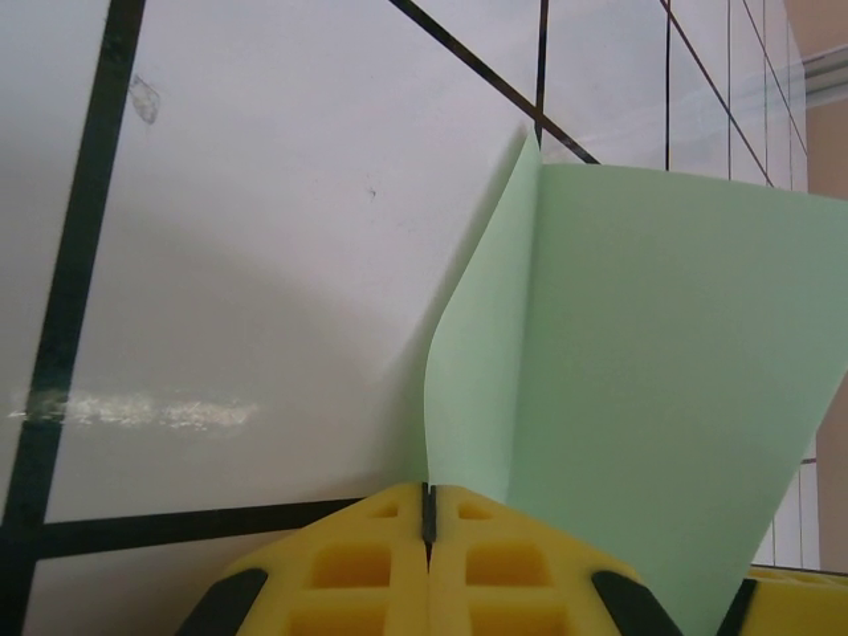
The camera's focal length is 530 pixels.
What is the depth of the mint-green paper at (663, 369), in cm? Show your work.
Actual size ≈ 8.9 cm
Opposite edges: (465, 272), (809, 440)
Size in the image = √((809 - 465)² + (440 - 272)²) = 383 px
Depth = focal length × actual size / size in the image = 530 × 8.9 / 383 = 12.3 cm
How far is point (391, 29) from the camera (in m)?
0.10
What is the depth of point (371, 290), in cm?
9.7
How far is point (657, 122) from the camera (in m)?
0.21
